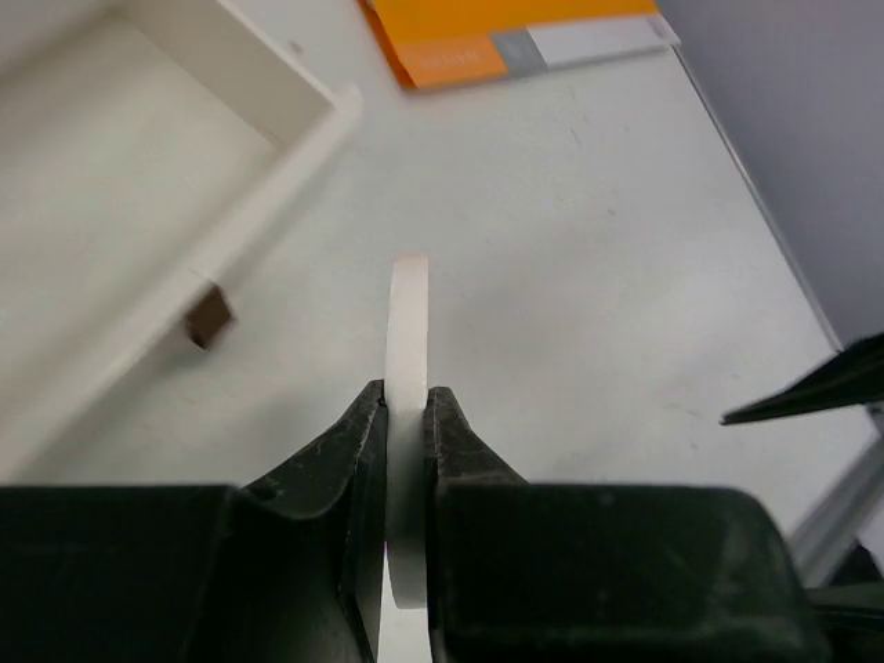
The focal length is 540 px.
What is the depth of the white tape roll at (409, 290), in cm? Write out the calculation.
Actual span ≈ 8.6 cm
Edges: (404, 607), (406, 257)
Span in pixels = sqrt((406 - 404)^2 + (607 - 257)^2) = 350 px
Distance from the camera = focal length * actual span / span in pixels = 540 * 8.6 / 350 = 13.3 cm
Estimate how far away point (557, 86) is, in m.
0.452
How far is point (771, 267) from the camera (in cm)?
51.3
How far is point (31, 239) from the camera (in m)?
0.266
